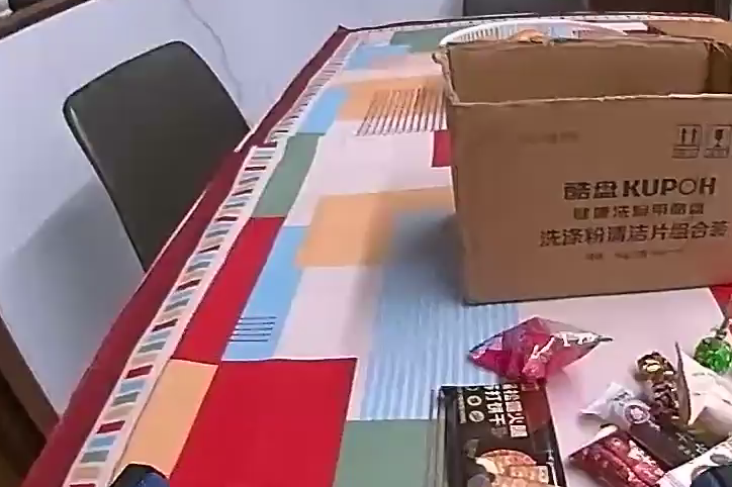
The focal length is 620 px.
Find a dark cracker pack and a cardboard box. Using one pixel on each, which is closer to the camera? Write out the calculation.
Dark cracker pack: pixel (507, 480), depth ≈ 29.8 cm
Cardboard box: pixel (585, 147), depth ≈ 35.8 cm
Depths: 29.8 < 35.8
Closer to the camera: dark cracker pack
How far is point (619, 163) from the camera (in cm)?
36.4
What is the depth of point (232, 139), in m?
1.090
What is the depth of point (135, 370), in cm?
41.2
